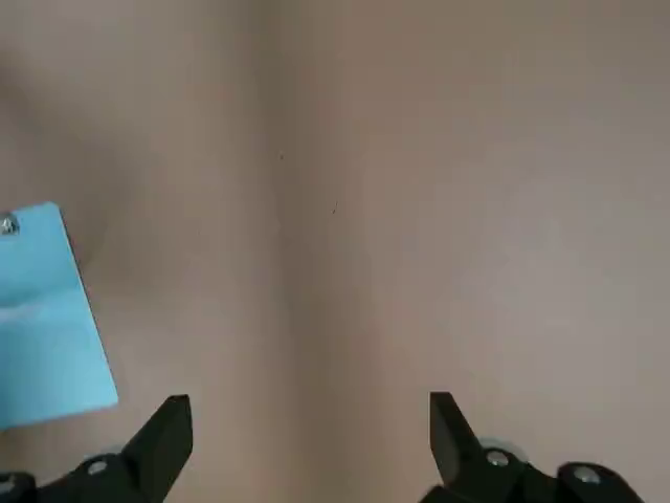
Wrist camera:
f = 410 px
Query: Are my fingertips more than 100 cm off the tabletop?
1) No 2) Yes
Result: 1)
